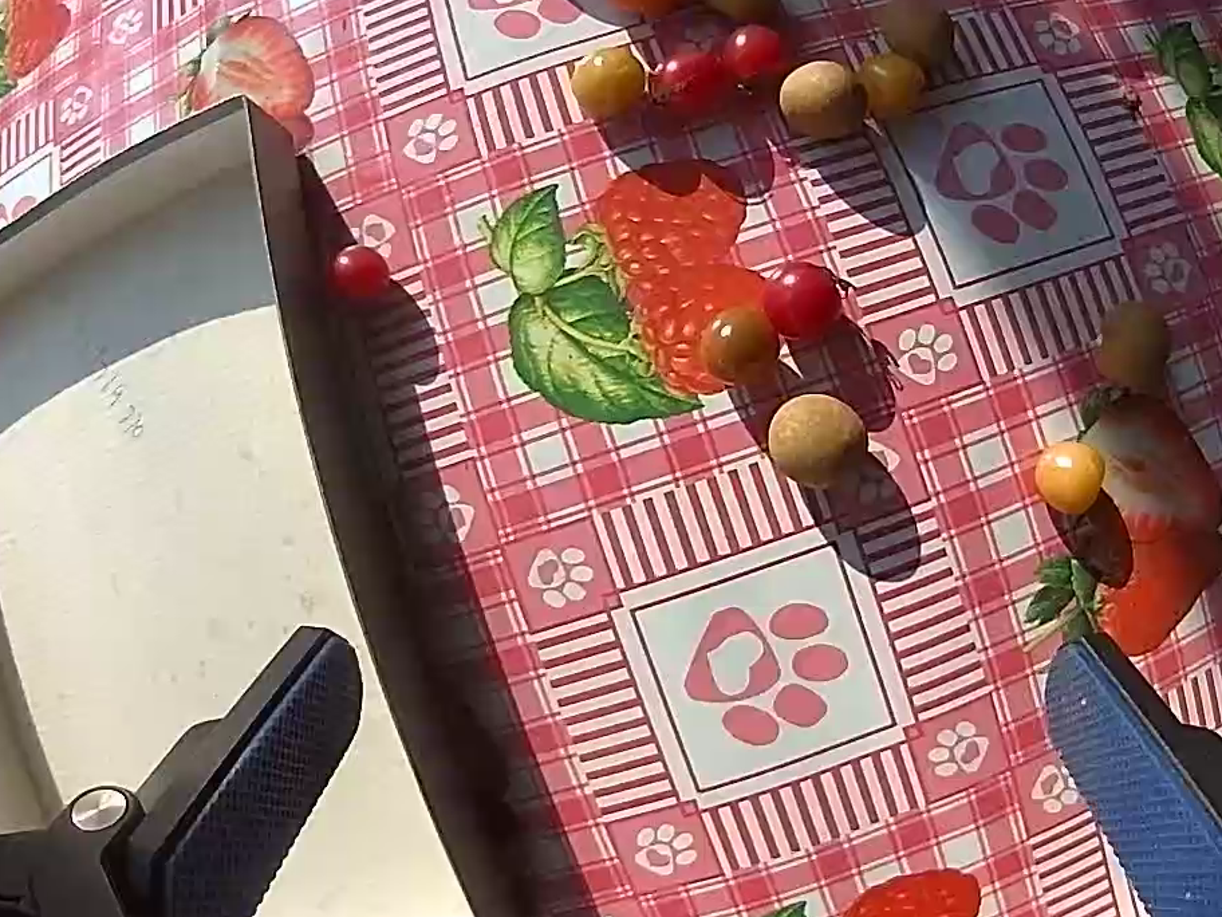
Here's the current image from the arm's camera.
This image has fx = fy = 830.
The Euclidean distance from the round tan fruit at column 812, row 440 to the white tray at column 136, row 483 measures 22 centimeters.
